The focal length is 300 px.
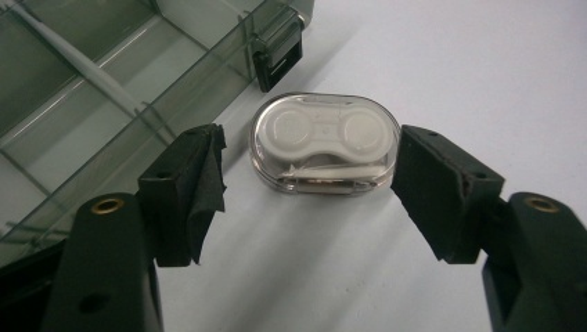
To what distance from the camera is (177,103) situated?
10.4cm

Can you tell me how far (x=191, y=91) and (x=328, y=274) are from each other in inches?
3.48

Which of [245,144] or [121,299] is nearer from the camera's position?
[121,299]

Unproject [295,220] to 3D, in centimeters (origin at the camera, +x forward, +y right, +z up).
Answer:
(12.8, 0.1, -2.3)

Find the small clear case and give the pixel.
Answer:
[326,145]

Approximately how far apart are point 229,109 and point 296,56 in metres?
0.04

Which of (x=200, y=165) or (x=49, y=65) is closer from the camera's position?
(x=200, y=165)

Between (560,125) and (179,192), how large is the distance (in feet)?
0.60

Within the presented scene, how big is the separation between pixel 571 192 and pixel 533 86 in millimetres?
58

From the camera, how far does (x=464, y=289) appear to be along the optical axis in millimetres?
125

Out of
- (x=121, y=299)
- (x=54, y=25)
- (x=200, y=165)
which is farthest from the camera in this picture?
(x=54, y=25)

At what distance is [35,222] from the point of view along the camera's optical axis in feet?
0.28

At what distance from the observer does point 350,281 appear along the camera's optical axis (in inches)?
4.82

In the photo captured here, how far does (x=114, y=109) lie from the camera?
0.14 metres

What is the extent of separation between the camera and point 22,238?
84 mm

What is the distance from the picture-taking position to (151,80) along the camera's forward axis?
142 millimetres

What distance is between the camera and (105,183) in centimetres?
9.9

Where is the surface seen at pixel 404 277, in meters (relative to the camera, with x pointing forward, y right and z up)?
(0.124, 0.046, -0.046)
